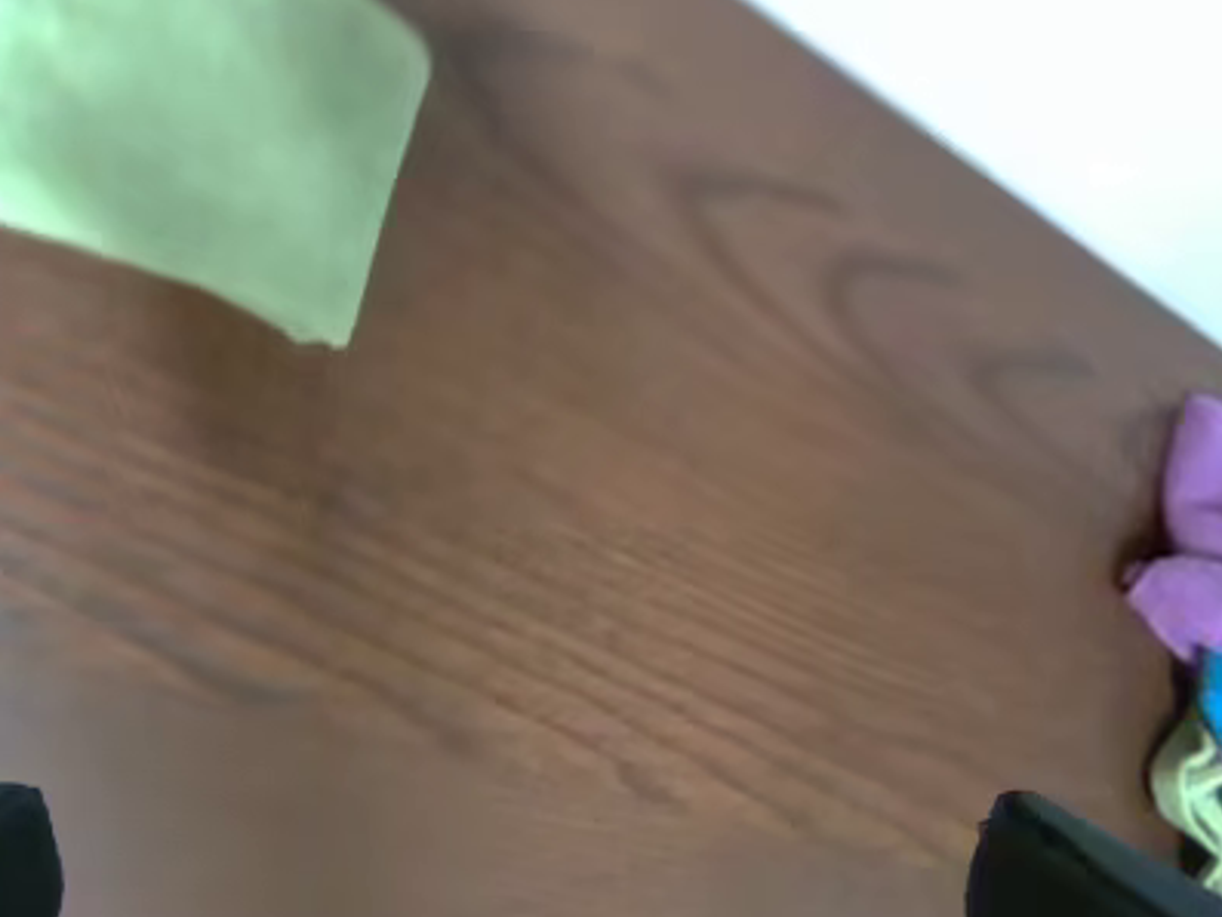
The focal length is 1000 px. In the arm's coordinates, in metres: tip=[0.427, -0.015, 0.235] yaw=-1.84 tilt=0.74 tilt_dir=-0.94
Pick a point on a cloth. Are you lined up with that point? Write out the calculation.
Cloth: at (149, 112)
Going straight down, the gripper lands at: (109, 664)
Gap right in the picture ≈ -0.002 m
Gap up in the picture ≈ 0.158 m
Picture right, in the arm's axes = (cos(yaw), sin(yaw)) = (cos(-1.84), sin(-1.84)) = (-0.266, -0.964)
Picture up, in the arm's axes = (-sin(yaw), cos(yaw)) = (0.964, -0.266)
Move = gap right × picture right + gap up × picture up = -0.002 × (-0.266, -0.964) + 0.158 × (0.964, -0.266) = (0.153, -0.040) m
New position = tip + move = (0.427, -0.015) + (0.153, -0.040) = (0.580, -0.055) m
Distance to move = √(0.153² + (-0.040)²) = 0.158 m
Lined up (within 0.02 m)? 0.158 ≥ 0.02, so no
